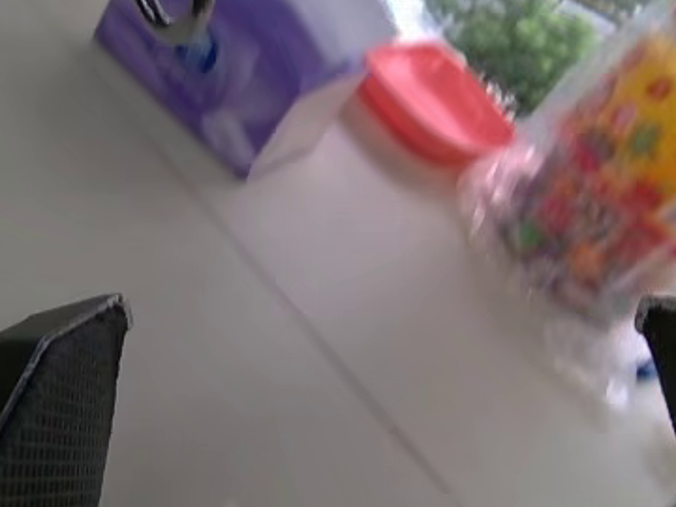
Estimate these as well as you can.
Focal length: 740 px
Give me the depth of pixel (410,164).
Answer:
49.6 centimetres
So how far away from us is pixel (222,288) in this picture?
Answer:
31.8 centimetres
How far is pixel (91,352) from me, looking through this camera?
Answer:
8.5 centimetres
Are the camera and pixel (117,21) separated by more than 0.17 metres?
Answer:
Yes
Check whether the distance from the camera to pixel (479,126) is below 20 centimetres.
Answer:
No
